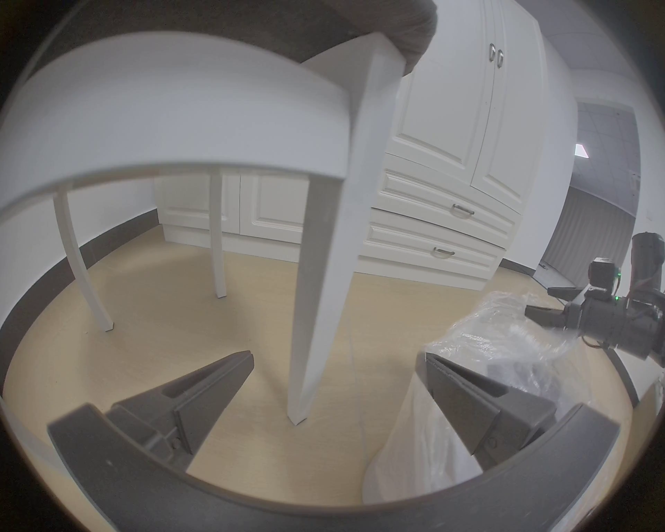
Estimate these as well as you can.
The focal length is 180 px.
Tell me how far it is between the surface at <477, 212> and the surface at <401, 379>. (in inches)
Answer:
Roughly 26.3 in in a straight line.
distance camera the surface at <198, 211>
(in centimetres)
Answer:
The camera is 55.4 cm from the surface at <198, 211>.
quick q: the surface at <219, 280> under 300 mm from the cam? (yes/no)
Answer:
no
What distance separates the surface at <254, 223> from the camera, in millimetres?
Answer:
The surface at <254, 223> sits about 595 mm away.
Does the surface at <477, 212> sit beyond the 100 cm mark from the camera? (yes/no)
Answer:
no
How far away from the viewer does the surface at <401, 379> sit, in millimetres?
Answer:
Roughly 342 mm from the viewpoint.
